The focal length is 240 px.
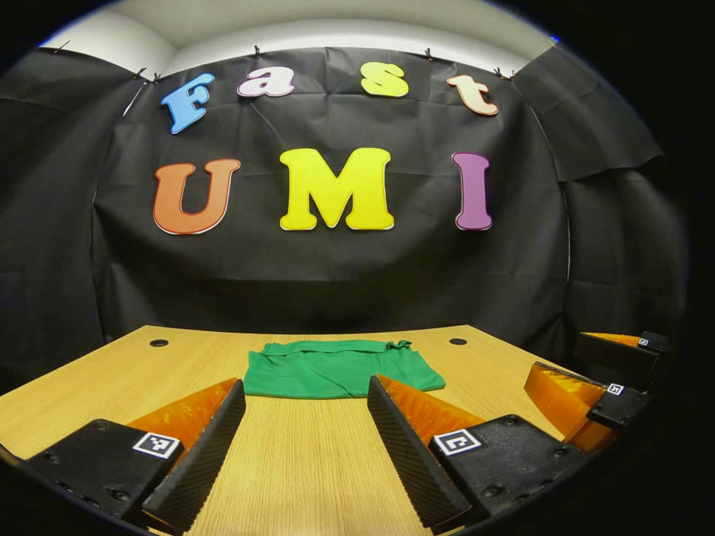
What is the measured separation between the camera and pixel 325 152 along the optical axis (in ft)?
2.023

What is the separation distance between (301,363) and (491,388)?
378mm

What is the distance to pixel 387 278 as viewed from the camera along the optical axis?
0.663 meters

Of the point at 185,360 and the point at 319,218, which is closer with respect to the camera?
the point at 185,360

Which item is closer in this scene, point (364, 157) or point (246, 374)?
point (246, 374)

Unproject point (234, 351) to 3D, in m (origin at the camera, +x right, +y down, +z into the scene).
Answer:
(-0.275, 0.220, 0.463)

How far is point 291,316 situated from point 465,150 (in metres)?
0.851

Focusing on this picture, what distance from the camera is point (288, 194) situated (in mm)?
611

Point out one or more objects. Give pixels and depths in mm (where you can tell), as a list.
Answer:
- light wooden worktop (297, 461)
- green shirt (342, 368): 425 mm

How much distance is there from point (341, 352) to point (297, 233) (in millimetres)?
365

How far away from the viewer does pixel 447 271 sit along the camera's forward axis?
2.282ft

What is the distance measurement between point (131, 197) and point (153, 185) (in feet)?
0.293

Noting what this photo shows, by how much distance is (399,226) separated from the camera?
2.142ft

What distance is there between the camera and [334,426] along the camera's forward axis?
0.261 m

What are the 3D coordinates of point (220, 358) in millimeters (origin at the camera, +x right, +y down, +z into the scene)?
(-286, 225, 416)

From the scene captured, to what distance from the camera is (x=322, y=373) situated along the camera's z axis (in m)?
0.404

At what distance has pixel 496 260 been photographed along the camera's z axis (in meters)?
0.729
